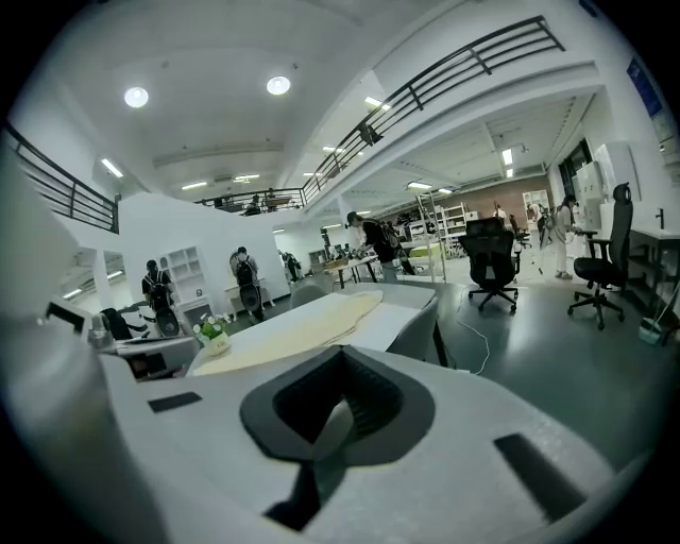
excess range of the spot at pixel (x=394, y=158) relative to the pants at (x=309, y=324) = 1.78 m.
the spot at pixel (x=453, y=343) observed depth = 1.21 m.
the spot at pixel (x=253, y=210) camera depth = 5.22 m.
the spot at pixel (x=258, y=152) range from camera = 5.51 m.
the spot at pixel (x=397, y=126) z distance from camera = 2.13 m.
